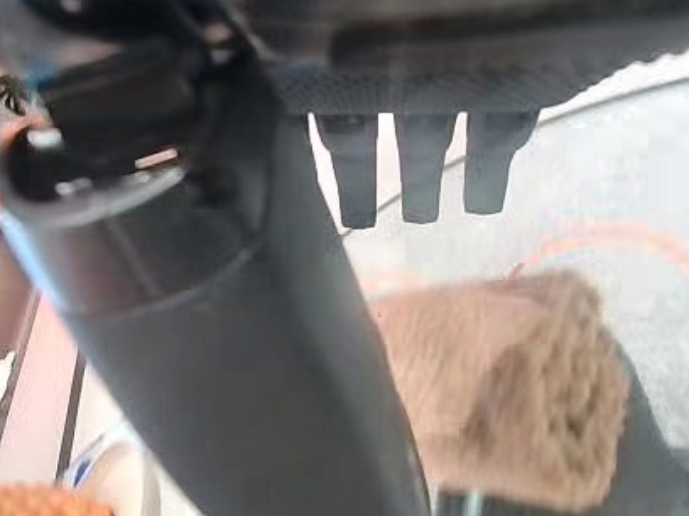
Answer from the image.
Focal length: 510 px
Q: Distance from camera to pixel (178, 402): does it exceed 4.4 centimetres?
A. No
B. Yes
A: B
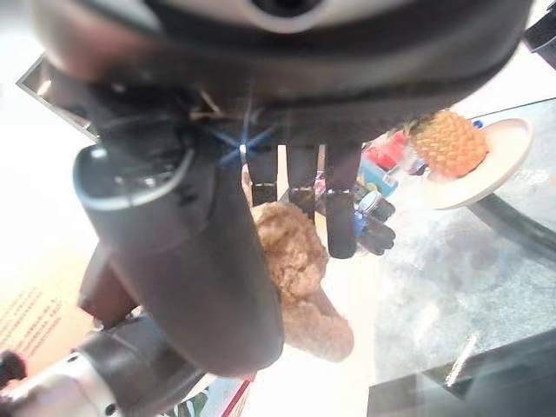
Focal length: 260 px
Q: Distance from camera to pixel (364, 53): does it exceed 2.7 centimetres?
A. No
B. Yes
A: B
